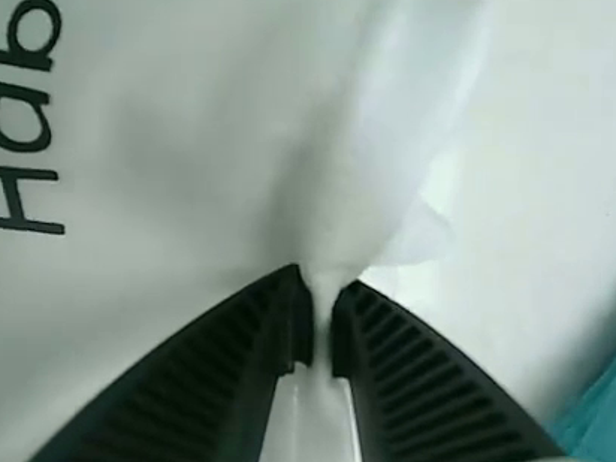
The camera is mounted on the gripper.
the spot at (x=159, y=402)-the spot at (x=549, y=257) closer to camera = spot at (x=159, y=402)
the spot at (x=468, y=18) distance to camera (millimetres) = 150
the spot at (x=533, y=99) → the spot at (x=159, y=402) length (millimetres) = 112
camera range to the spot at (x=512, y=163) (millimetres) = 165
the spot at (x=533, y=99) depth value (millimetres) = 159
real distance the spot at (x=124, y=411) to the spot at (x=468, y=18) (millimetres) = 110
